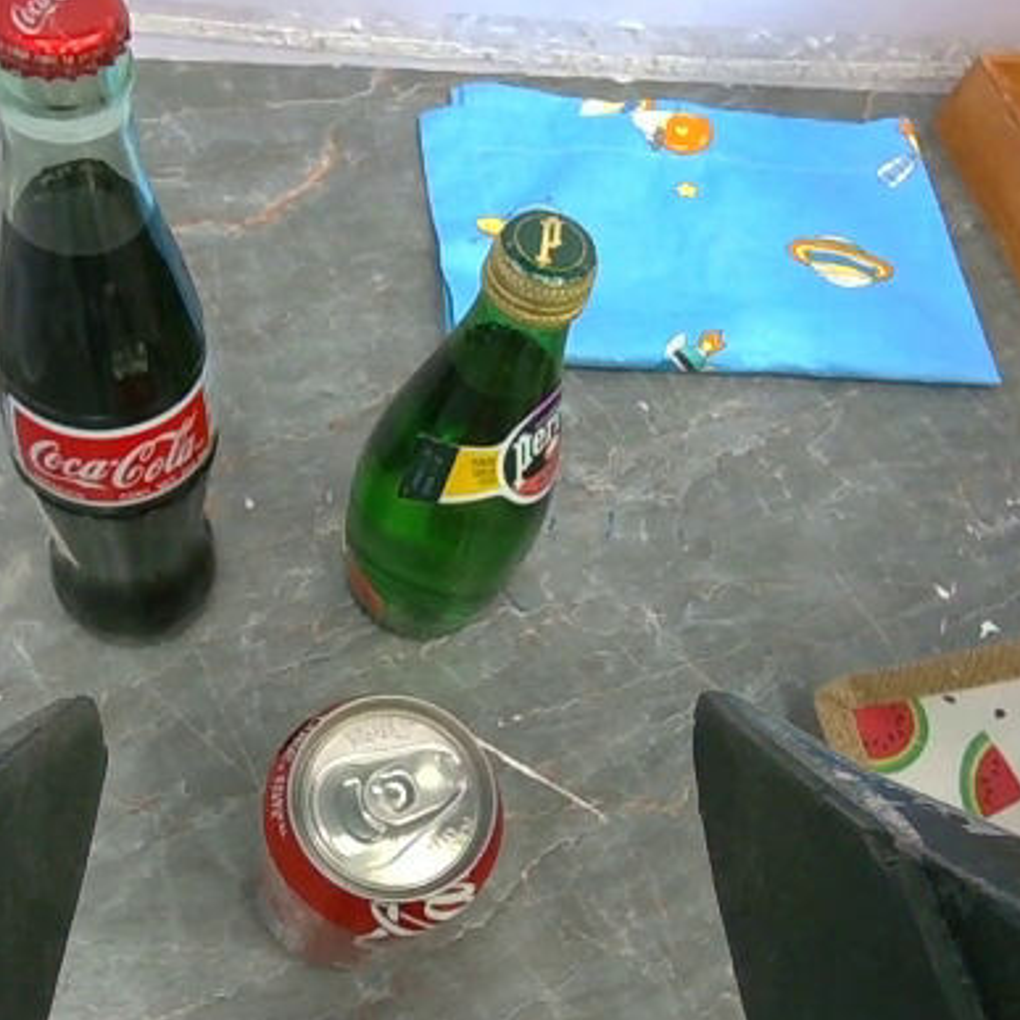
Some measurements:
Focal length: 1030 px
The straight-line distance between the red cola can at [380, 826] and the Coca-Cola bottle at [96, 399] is 127 millimeters.
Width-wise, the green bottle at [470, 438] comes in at 54 millimeters.
